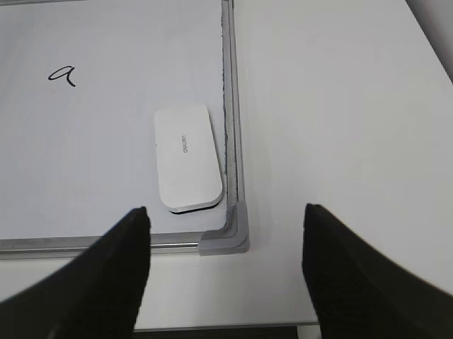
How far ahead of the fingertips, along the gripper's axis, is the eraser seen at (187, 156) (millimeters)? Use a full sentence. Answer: Projected onto the approach axis, the distance from the fingertips to the eraser seen at (187, 156) comes to 240 millimeters.
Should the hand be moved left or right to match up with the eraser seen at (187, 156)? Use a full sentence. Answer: The eraser seen at (187, 156) is positioned to the gripper's left.
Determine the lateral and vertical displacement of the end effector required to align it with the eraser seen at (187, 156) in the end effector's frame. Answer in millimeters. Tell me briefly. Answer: Go 35 millimeters to the left and 80 millimeters down.
